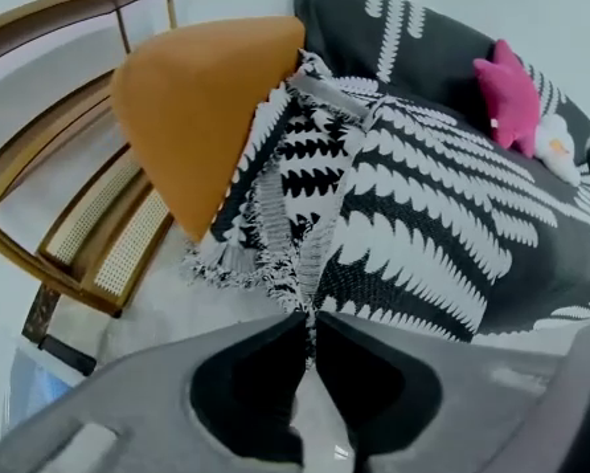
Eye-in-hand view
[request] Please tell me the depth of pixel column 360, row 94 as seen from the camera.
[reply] 0.426 m
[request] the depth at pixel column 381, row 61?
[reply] 0.429 m
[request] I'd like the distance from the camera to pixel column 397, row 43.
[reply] 0.379 m
